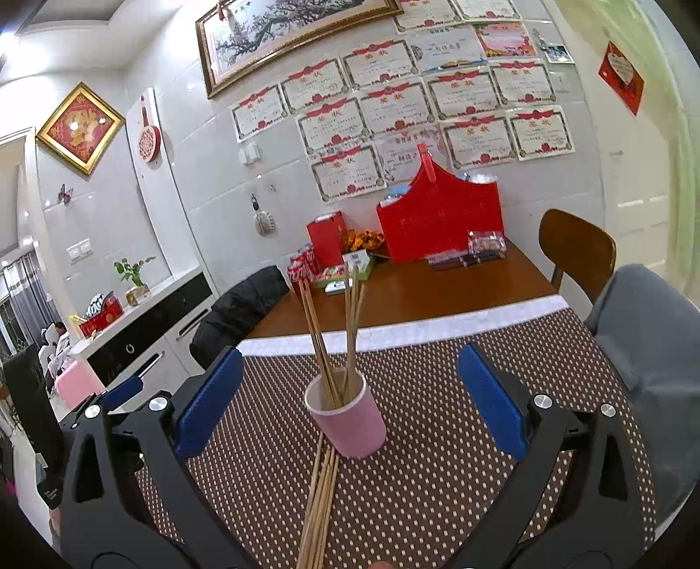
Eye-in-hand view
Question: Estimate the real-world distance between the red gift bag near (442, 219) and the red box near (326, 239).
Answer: roughly 0.428 meters

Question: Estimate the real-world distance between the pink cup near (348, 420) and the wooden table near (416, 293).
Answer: roughly 0.454 meters

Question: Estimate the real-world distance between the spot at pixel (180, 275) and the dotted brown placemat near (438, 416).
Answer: roughly 1.428 meters

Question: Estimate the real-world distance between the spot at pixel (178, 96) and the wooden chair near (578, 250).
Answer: roughly 1.873 meters

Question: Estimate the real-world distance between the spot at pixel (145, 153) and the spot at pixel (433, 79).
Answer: roughly 1.517 meters

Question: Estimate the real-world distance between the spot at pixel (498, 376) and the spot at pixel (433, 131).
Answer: roughly 1.001 meters

